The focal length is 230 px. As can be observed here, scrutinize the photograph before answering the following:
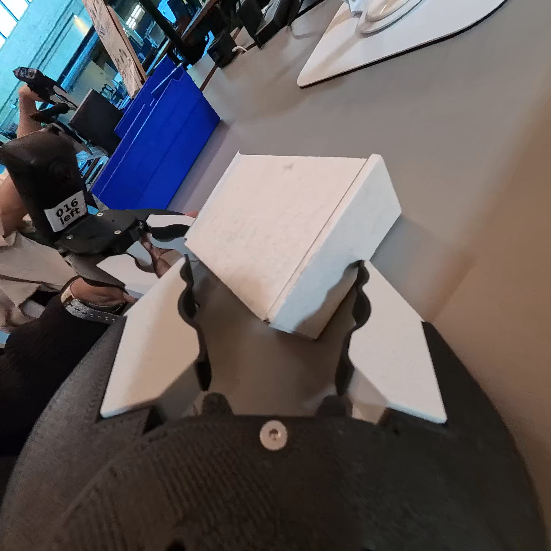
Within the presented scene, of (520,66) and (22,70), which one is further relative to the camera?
(22,70)

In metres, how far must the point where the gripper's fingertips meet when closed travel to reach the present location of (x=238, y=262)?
0.026

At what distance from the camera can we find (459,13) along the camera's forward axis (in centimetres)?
19.0

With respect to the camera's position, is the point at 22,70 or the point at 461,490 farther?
the point at 22,70

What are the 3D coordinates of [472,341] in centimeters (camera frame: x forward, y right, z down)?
(11.0, 9.4, 3.2)

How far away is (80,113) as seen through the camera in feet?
2.799

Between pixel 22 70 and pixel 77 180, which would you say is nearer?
pixel 77 180

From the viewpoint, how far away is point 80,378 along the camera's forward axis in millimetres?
65

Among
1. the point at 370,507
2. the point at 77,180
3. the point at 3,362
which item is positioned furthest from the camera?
the point at 3,362

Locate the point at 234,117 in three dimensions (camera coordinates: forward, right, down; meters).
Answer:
(0.435, -0.076, -0.297)

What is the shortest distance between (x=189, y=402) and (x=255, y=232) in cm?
11.1

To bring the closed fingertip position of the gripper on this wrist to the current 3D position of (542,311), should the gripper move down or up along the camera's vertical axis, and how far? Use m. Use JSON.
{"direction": "down", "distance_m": 0.030}

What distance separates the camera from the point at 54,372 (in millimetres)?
305

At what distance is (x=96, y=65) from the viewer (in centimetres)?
452.2

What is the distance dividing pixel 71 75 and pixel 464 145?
22.684ft

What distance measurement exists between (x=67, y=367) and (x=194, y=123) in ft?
1.500

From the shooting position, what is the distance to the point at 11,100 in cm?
433.6

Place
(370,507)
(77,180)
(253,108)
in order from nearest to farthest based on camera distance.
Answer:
1. (370,507)
2. (77,180)
3. (253,108)

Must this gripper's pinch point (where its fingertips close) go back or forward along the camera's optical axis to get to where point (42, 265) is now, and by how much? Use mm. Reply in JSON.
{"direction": "forward", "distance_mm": 820}

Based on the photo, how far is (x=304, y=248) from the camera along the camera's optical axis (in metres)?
0.125

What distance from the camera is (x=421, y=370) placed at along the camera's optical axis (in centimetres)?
6.8

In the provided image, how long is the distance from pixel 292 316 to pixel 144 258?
0.214 metres

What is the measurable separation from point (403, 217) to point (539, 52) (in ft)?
0.413

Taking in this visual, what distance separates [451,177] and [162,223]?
0.259 metres

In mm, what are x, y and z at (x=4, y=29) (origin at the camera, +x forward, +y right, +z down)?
(3928, -4611, -4187)

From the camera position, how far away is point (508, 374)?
9.9 centimetres

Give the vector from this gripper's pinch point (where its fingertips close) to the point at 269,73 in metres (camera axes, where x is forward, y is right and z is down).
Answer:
(0.262, -0.012, -0.348)
